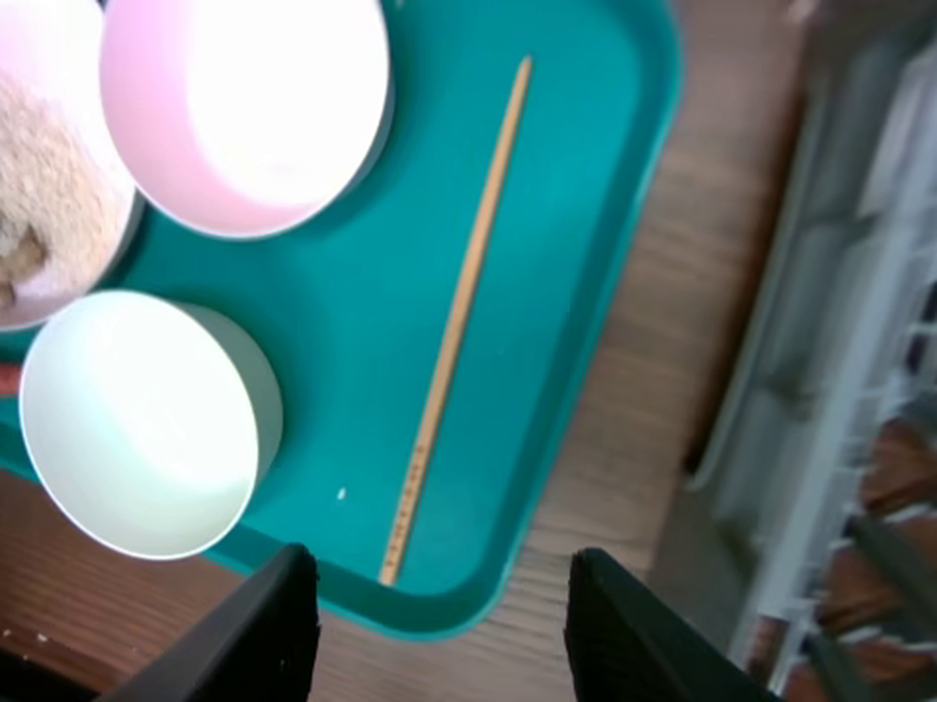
If we cropped this photo down to only its right half, would the small white cup at (153, 410) still be in it?
(A) yes
(B) no
(B) no
If this image is rotated 90 degrees counterclockwise, would the small white cup at (153, 410) end up below or above the gripper?
(A) above
(B) below
(B) below
To drag the grey dish rack at (877, 270) toward the middle of the image, which side of it do you hold, left or right?
(A) right
(B) left
(B) left
Sliding the grey dish rack at (877, 270) straight sideways out of the frame, which way is the shorter trip, right or left?
(A) left
(B) right
(B) right
